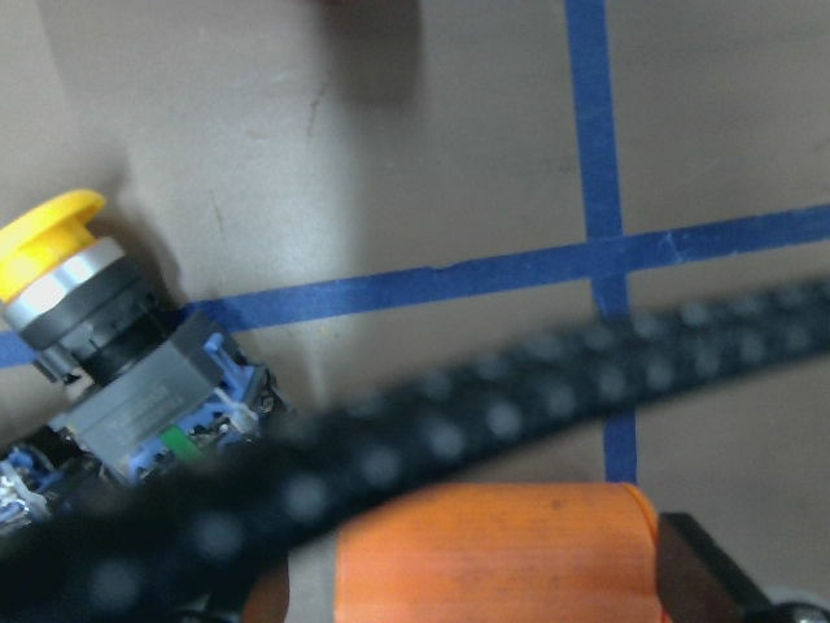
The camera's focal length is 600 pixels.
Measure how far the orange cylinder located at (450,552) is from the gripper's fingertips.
2.1cm
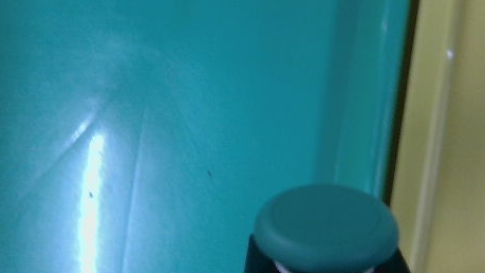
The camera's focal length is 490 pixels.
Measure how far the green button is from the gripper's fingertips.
2.0cm
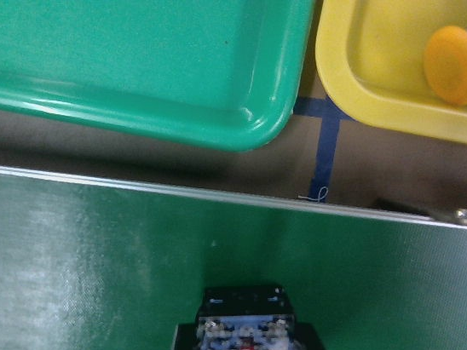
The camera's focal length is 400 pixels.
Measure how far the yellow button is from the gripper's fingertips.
16.3cm
